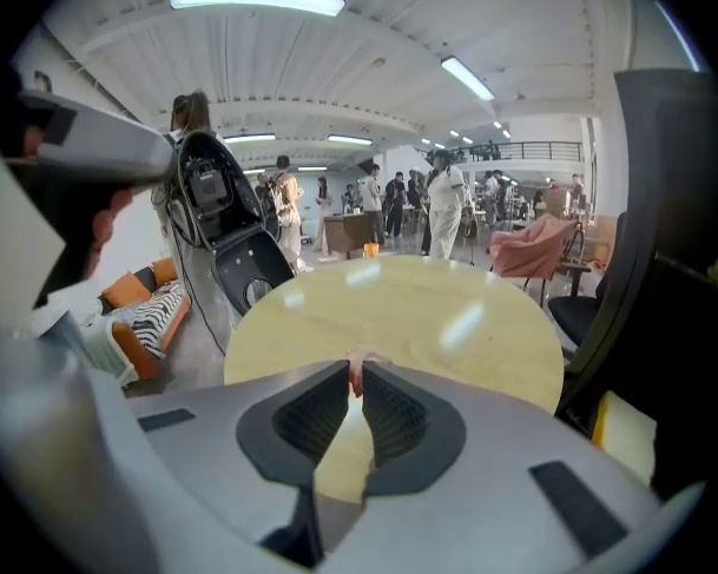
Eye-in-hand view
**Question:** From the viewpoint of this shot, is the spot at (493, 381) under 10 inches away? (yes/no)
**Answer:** yes

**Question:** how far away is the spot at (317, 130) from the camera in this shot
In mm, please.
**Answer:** 3218 millimeters

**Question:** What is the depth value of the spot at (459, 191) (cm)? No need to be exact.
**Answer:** 168 centimeters

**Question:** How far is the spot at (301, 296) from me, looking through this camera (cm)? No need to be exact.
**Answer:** 40 centimeters

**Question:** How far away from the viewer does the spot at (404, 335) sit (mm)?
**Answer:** 256 millimeters

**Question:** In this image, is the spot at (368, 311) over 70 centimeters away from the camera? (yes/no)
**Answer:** no

